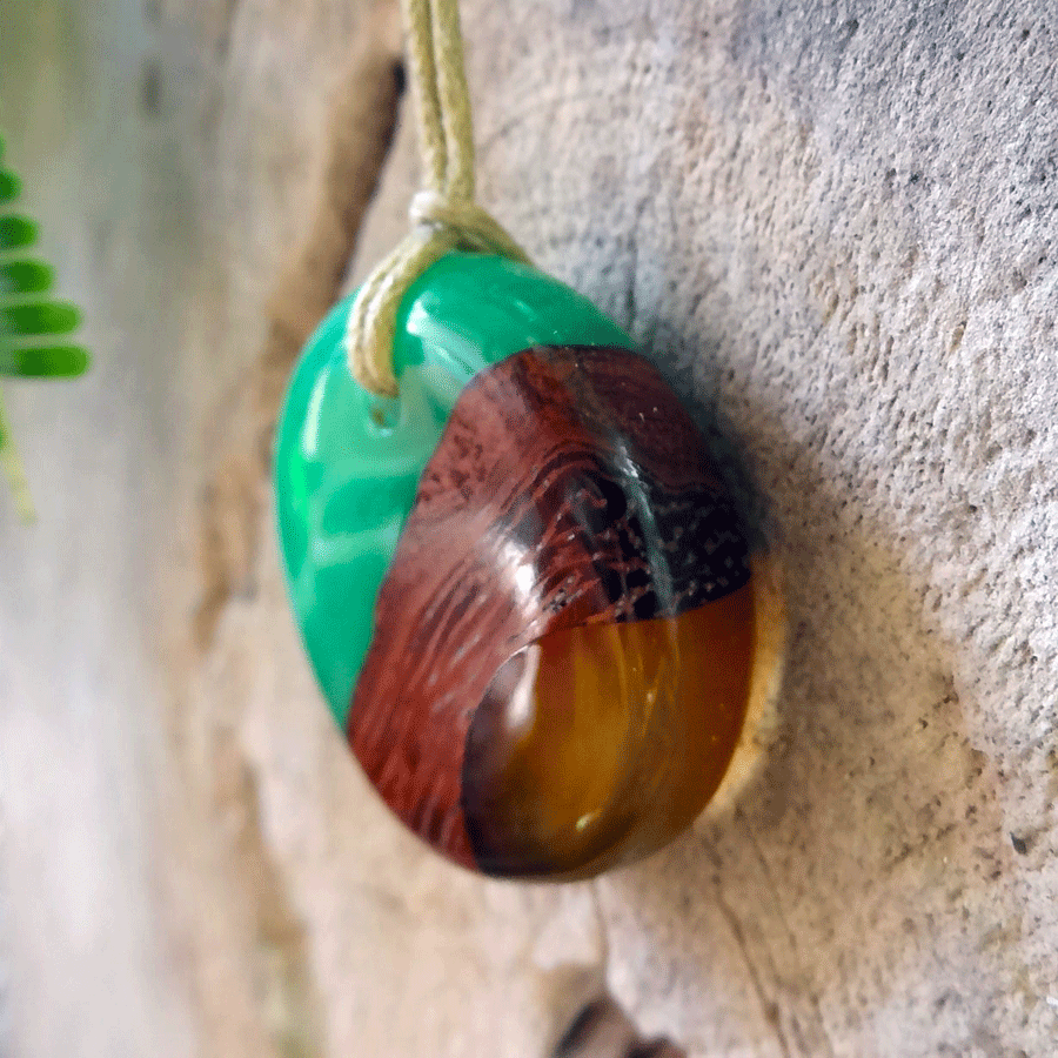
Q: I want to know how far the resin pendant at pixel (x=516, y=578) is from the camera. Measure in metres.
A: Close to 0.090 m.
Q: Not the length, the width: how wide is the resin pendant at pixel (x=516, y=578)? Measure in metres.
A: About 0.027 m across.
